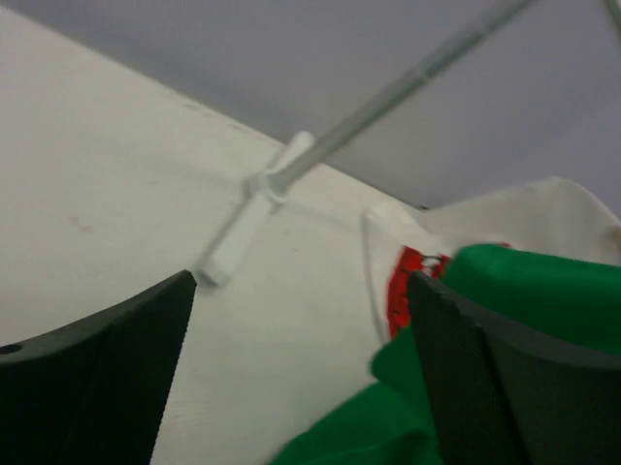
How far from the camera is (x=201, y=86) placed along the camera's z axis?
55.3cm

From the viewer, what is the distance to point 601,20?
0.63 meters

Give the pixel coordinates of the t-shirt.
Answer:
(543, 281)

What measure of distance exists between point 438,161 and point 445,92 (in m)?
0.20

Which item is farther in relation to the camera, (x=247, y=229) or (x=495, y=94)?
(x=495, y=94)

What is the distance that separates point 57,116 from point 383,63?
0.46m

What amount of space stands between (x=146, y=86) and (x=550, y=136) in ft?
2.83

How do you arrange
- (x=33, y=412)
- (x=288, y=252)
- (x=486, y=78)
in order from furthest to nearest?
(x=486, y=78) > (x=288, y=252) > (x=33, y=412)

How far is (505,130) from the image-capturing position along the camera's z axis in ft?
2.67

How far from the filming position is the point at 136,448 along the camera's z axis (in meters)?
0.10

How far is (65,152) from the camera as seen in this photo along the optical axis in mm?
355

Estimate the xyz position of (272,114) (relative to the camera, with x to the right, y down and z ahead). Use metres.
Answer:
(-0.074, -0.201, 0.629)

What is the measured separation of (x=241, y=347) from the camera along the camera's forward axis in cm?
38.4

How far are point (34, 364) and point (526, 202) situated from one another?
0.78 metres

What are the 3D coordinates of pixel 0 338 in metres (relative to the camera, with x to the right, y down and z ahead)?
(-0.215, 0.070, 0.254)

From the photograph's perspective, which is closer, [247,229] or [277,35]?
[247,229]

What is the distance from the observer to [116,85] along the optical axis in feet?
1.46

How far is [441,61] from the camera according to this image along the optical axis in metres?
0.38
